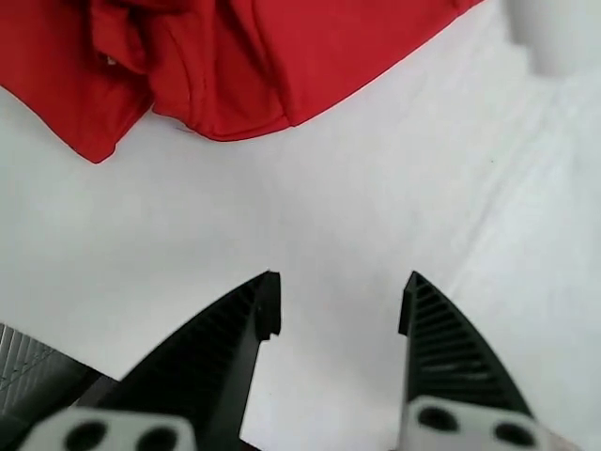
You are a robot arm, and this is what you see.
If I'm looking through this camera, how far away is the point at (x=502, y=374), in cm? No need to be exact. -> About 9 cm
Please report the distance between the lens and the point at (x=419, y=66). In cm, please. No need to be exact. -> About 19 cm
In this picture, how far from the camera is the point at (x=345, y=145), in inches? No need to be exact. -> About 8 in
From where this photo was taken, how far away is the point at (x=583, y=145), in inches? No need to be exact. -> About 8 in
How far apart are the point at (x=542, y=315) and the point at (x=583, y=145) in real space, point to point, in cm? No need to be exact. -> About 8 cm
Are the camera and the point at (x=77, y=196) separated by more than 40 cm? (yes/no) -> No
